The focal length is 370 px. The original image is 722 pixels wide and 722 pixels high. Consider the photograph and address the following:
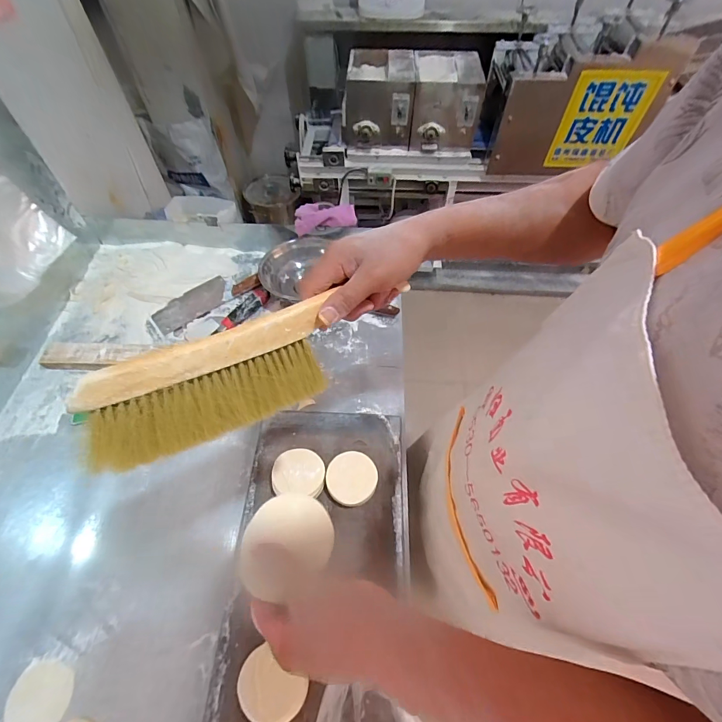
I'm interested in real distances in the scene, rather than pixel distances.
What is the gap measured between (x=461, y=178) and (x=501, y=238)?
61.73 inches

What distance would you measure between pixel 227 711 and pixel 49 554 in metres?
0.382

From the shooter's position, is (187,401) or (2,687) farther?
(2,687)

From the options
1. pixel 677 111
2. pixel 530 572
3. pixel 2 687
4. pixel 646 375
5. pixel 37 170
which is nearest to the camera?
pixel 646 375

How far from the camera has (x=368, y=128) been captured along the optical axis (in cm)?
153.7

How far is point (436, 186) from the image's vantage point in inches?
71.22

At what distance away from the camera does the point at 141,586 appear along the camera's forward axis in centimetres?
57.6

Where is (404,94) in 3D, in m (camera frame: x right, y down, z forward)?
(0.179, -1.095, 1.502)

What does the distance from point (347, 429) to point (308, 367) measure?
35.4 cm

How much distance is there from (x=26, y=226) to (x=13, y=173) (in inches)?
4.72

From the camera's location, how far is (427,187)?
1.800 metres

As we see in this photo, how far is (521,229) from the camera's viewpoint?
1.321 ft

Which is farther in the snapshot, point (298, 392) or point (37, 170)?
point (37, 170)

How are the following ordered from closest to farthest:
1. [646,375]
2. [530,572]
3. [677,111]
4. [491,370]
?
[646,375], [677,111], [530,572], [491,370]

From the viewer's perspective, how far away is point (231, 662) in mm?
519

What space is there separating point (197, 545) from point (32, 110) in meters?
1.075

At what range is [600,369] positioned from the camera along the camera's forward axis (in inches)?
8.51

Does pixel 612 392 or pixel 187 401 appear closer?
pixel 612 392

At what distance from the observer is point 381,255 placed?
0.362 meters

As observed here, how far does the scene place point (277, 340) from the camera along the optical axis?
1.159ft

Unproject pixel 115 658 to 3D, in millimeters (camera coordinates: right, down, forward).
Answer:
(-357, 433, 532)

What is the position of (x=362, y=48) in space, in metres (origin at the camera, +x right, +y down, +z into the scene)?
(0.006, -1.385, 1.623)

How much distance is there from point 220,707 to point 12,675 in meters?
0.311
